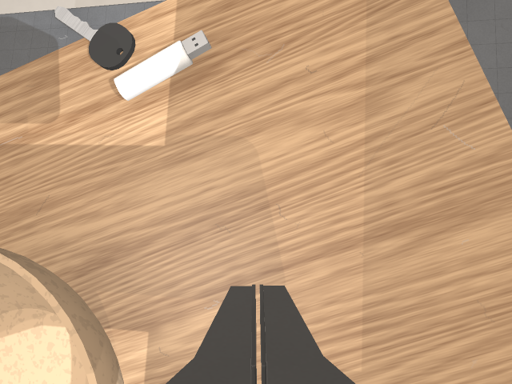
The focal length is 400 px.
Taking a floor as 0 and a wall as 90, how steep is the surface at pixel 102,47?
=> 0°
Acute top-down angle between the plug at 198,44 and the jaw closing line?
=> 25°
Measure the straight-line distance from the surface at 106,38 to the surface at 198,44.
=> 0.06 m
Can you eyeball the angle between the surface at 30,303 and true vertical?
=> 49°
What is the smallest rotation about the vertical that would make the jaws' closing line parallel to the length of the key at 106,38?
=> 38°
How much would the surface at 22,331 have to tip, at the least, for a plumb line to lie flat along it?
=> 90°
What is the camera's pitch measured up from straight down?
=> 15°
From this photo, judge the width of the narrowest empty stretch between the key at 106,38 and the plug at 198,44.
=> 0.01 m
